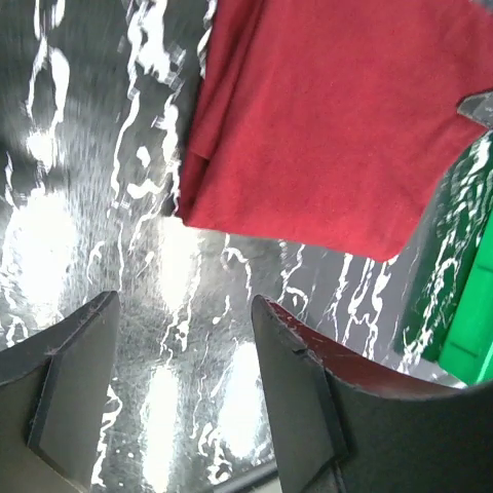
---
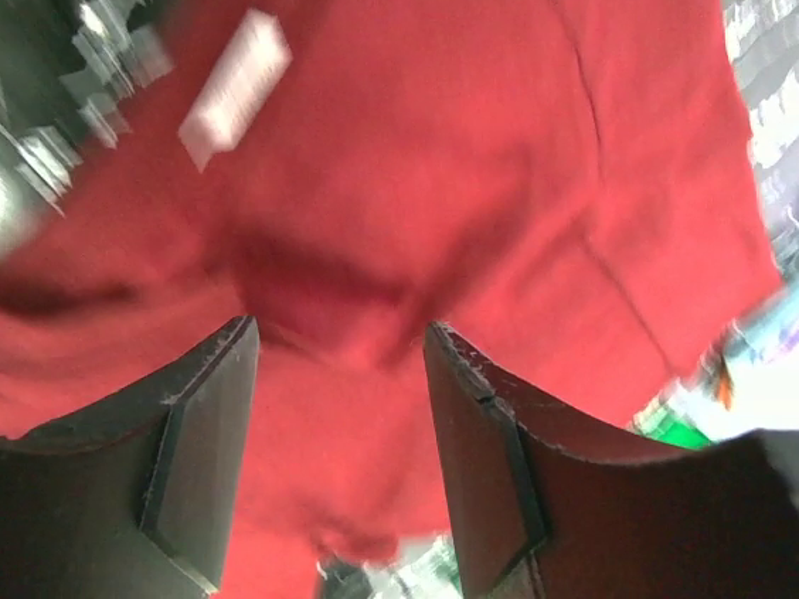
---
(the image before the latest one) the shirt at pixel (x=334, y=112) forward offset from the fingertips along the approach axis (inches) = 7.4
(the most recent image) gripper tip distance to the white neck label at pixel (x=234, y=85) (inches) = 3.0
